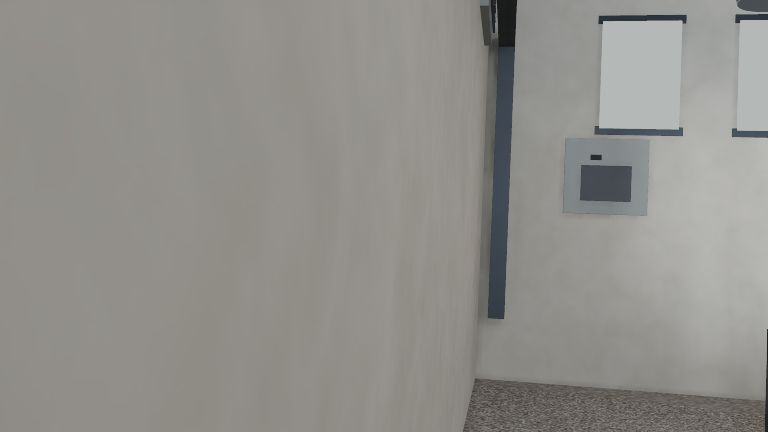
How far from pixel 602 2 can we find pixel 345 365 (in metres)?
6.338

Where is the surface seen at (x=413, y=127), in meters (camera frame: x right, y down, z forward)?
(0.074, -0.223, 1.790)

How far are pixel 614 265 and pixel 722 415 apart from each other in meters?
1.553

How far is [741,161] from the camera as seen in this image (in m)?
6.398

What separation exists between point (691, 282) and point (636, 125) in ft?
4.957

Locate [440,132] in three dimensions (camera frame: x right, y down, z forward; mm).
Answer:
(197, -292, 2482)

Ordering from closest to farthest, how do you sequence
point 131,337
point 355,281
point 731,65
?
point 131,337 → point 355,281 → point 731,65

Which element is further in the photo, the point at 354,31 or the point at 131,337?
the point at 354,31

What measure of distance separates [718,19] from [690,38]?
0.963 ft

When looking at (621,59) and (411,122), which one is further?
(621,59)

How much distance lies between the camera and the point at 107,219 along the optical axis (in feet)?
1.432

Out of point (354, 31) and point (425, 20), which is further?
point (425, 20)

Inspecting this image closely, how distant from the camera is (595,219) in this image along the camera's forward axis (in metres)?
6.594

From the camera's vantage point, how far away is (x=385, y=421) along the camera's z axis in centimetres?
153.3

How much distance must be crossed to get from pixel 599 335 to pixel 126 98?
657.0 cm

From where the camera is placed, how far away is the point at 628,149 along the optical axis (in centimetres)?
654.9

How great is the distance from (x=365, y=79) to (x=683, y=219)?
5961 mm

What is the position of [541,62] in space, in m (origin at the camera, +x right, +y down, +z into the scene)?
(1.493, -1.456, 6.734)

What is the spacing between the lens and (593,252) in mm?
6586

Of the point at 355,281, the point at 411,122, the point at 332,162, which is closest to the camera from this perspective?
the point at 332,162

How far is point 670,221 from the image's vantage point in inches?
255.17

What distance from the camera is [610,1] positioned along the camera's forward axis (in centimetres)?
664.8

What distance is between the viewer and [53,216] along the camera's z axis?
0.384 metres
